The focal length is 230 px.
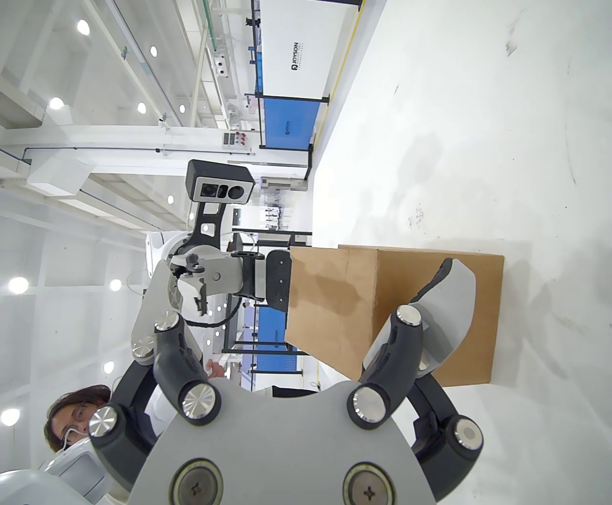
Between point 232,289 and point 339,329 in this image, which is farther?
point 232,289

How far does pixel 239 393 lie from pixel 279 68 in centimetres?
309.5

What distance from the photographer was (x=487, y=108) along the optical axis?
137mm

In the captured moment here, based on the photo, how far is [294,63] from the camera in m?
2.381

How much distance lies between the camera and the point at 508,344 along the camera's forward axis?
11.9cm

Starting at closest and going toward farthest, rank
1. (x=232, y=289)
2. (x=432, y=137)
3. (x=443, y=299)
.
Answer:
(x=443, y=299) < (x=432, y=137) < (x=232, y=289)

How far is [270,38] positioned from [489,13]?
2.803 meters

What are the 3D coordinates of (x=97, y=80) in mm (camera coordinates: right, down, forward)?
(-3080, -2543, 3314)

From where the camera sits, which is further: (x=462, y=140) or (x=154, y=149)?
(x=154, y=149)

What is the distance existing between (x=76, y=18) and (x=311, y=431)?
5.130 metres

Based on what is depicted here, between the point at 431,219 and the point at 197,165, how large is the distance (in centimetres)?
22.1

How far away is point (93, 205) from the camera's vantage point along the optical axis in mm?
3498

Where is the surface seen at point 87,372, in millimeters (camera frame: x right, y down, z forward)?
(-3510, 2186, 3641)

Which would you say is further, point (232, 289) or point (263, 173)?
point (263, 173)

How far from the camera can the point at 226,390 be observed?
6.3cm

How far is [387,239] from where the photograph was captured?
27.8cm

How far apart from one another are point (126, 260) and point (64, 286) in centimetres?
103.7

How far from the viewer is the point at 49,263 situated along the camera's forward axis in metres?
3.299

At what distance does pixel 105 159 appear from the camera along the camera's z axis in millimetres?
3247

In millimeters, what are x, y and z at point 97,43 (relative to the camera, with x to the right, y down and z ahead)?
(-2978, -3019, 3099)

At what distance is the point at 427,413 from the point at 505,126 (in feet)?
0.521

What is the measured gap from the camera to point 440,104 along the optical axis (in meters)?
0.184

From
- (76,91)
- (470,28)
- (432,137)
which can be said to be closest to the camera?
(470,28)
